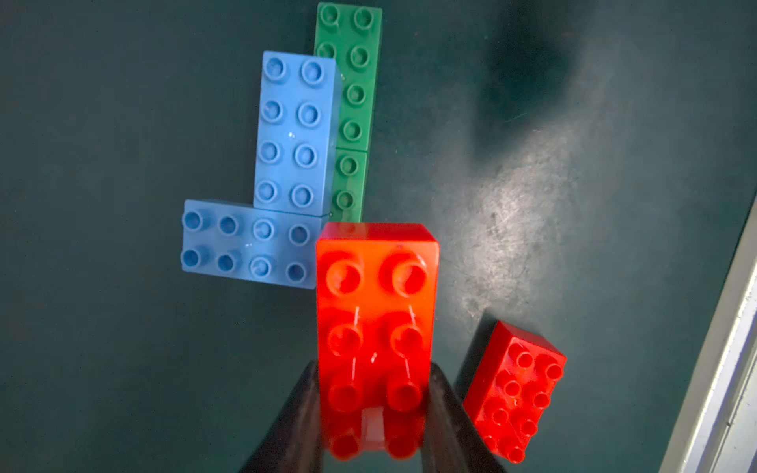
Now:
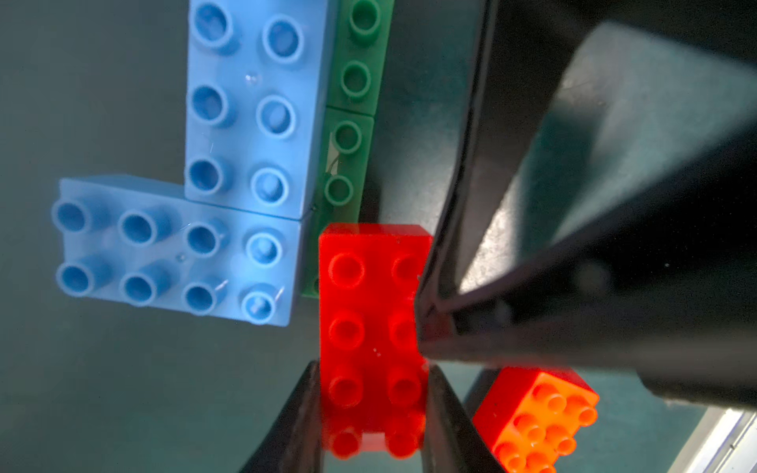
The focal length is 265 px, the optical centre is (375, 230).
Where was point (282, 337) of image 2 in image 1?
[311, 318]
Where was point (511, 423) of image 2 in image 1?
[494, 382]
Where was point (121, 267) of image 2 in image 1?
[217, 249]
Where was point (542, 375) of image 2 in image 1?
[513, 339]
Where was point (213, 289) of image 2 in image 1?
[269, 261]
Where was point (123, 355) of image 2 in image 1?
[197, 335]
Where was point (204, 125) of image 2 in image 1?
[266, 163]
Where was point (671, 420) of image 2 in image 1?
[657, 394]
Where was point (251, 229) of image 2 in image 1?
[292, 222]
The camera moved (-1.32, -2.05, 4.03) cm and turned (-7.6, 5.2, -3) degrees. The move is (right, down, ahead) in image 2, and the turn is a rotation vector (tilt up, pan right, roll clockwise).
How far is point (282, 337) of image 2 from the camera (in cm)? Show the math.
In image 1: (311, 318)
Lens distortion: small
Corrected for the turn = (311, 318) rotated by (7.6, -5.2, 3) degrees = (284, 278)
Disparity in y = 278 - 337 = -59 px
Pixels from centre = 278 - 230 = 48 px
Depth = (focal length · move down - pixels from centre · move ahead) / disparity = (265 · (-2.05) - 48 · 4.03) / (-59) = (-543.25 - 193.44) / (-59) = -736.69 / (-59) = 12.5 cm
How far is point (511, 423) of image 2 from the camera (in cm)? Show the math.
In image 1: (494, 382)
Lens distortion: small, but non-square pixels can throw off triangulation
Depth ≈ 11.7 cm
